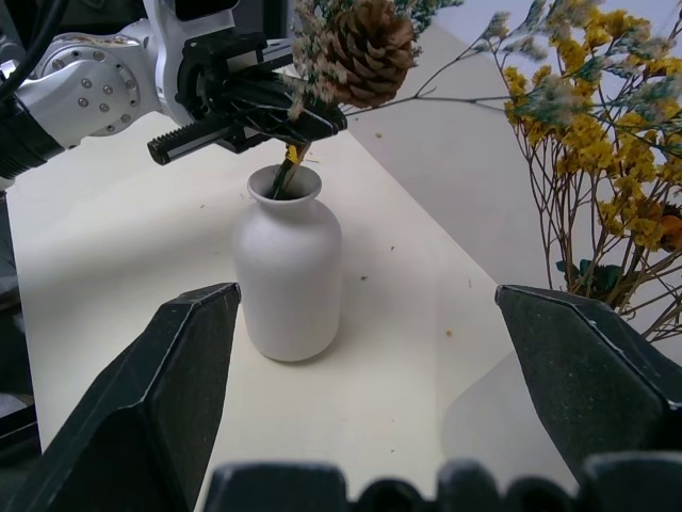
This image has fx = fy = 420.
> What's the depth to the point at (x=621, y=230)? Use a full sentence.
The range from the camera to the point at (x=621, y=230) is 17.0 centimetres.
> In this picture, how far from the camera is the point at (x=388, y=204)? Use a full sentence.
The depth at the point at (x=388, y=204) is 48.2 centimetres.
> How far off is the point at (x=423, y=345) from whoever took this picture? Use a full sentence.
The depth at the point at (x=423, y=345) is 36.9 centimetres.
